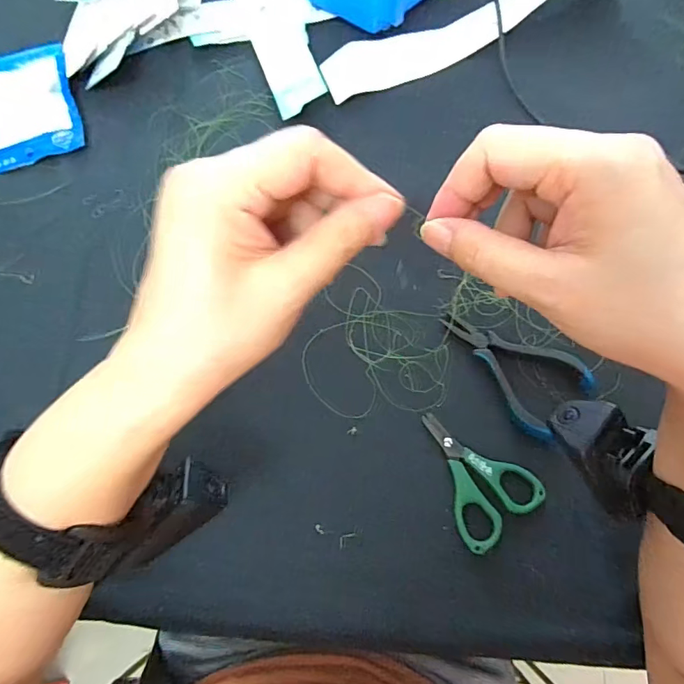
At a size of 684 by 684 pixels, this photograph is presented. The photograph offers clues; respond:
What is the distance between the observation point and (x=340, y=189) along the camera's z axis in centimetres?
17.8

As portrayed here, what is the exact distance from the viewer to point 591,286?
0.151 meters

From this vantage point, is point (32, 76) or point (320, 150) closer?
point (320, 150)

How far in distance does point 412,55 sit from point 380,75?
4.3 centimetres

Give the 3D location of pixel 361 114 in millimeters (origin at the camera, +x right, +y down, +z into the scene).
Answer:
(20, -221, 438)

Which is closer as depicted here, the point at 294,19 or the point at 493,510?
the point at 493,510

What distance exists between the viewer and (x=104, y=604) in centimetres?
32.9

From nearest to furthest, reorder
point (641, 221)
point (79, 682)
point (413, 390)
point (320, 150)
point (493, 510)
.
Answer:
1. point (641, 221)
2. point (320, 150)
3. point (493, 510)
4. point (413, 390)
5. point (79, 682)

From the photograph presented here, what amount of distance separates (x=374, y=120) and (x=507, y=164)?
1.031ft

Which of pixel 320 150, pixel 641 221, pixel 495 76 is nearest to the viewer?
pixel 641 221

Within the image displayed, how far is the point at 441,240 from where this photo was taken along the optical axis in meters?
0.189

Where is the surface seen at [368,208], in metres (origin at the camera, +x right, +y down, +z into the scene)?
(0.011, -0.054, 0.181)

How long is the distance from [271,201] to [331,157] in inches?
1.12

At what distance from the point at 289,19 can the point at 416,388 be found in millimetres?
397

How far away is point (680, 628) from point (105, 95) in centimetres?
60.5

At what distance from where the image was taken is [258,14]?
46.8 centimetres

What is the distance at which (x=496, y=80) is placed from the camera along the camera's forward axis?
0.440m

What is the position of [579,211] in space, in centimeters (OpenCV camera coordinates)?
(8.2, -4.5, 15.1)

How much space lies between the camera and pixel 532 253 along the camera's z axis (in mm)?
163

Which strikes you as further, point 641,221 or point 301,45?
point 301,45

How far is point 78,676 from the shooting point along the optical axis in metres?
0.941

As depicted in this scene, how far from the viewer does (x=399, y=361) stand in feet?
1.136

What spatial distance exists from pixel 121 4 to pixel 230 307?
1.498 ft
